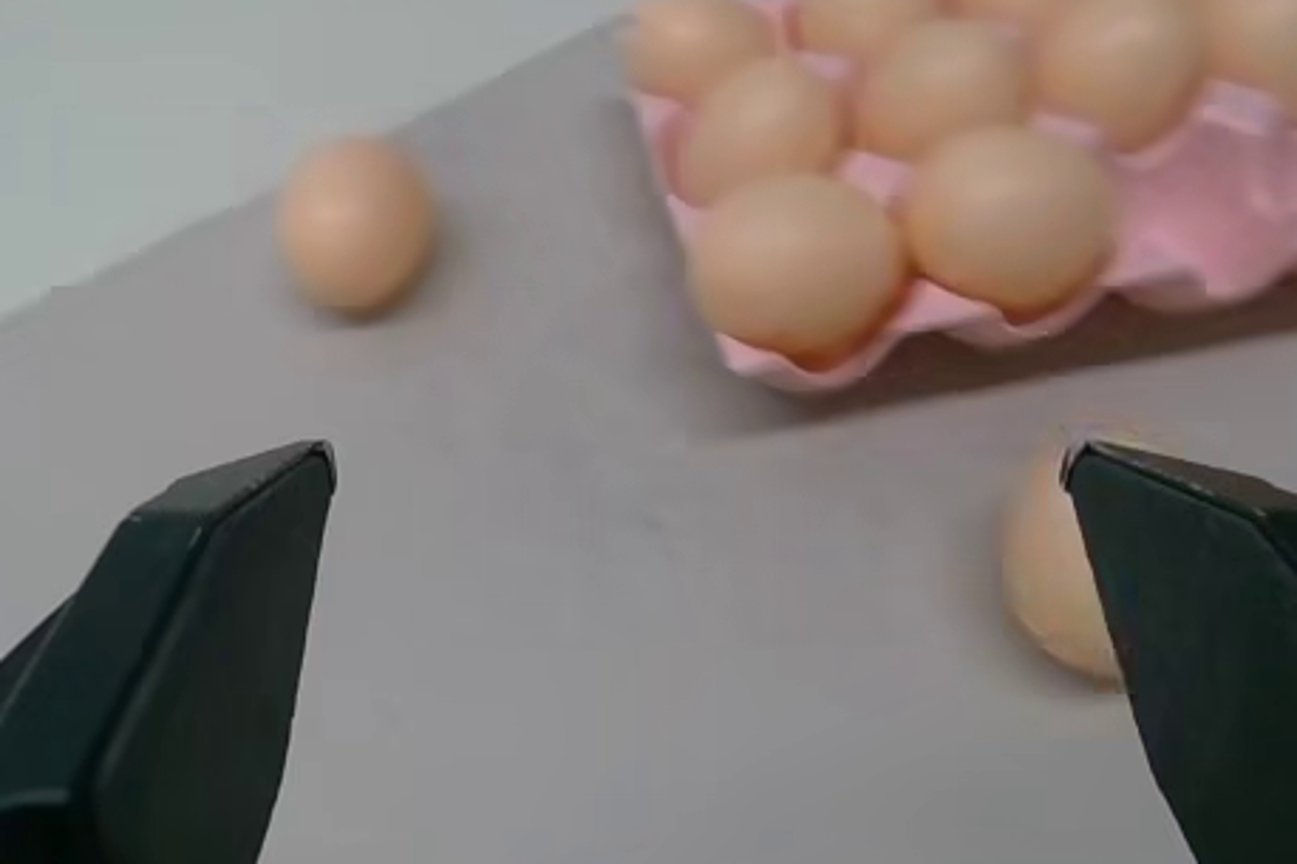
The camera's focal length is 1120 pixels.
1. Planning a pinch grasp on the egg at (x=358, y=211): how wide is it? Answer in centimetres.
About 3.8 cm, judging by the image.
